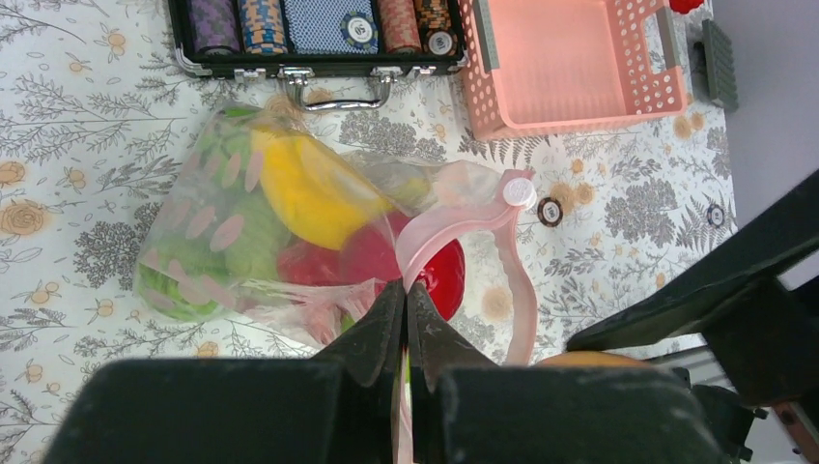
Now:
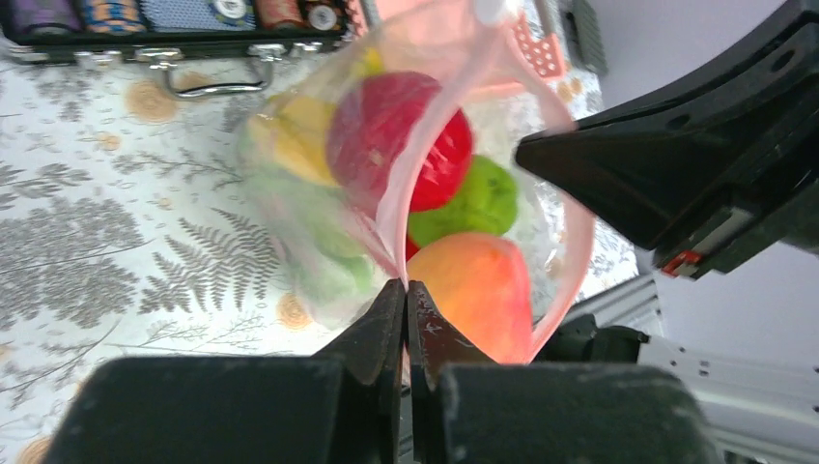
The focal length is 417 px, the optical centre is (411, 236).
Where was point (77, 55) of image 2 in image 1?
[233, 71]
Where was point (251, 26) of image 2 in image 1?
[374, 49]
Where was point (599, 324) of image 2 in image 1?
[695, 380]
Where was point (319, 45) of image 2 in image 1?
[434, 69]
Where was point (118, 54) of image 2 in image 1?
[263, 71]
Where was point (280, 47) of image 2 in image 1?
[398, 70]
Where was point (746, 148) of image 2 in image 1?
out of view
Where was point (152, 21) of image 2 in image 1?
[295, 44]
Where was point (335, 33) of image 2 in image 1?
[450, 58]
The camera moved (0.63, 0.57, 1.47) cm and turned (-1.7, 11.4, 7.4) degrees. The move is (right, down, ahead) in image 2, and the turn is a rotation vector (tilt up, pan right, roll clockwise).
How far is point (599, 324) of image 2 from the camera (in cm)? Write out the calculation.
Same point in image 1: (695, 380)
Lens distortion: small
With the camera's turn undone = (695, 380) rotated by (1.7, -11.4, -7.4) degrees = (598, 324)
Disparity in x = 598 - 599 = -1 px, too small to triangulate
Depth by eye: about 69.4 cm
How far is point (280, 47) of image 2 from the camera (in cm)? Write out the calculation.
Same point in image 1: (398, 70)
Lens distortion: small
With the camera's turn undone = (398, 70) rotated by (1.7, -11.4, -7.4) degrees = (289, 59)
Disparity in y = 59 - 47 = 12 px
Pixels from centre = 59 - 236 = -177 px
Depth = (focal length * move down - pixels from centre * move ahead) / disparity = (417 * 0.57 - (-177) * 1.47) / 12 = (237.69 - (-260.19)) / 12 = 497.88 / 12 = 41.5 cm
